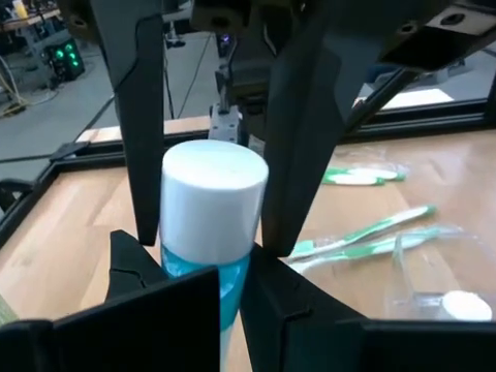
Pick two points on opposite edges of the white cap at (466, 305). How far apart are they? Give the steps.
Actual span ≈ 2.7 cm
Edges: (440, 305), (489, 305)
Apparent span = 489 − 440 = 49 px
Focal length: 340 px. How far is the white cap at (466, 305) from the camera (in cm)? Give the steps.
Distance from the camera = focal length × actual span ÷ apparent span = 340 × 2.7 ÷ 49 = 18.7 cm
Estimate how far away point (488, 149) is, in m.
0.465
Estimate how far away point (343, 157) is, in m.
0.501
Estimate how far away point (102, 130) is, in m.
0.737
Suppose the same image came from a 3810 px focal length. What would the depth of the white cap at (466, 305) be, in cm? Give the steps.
Distance from the camera = focal length × actual span ÷ apparent span = 3810 × 2.7 ÷ 49 = 209.9 cm
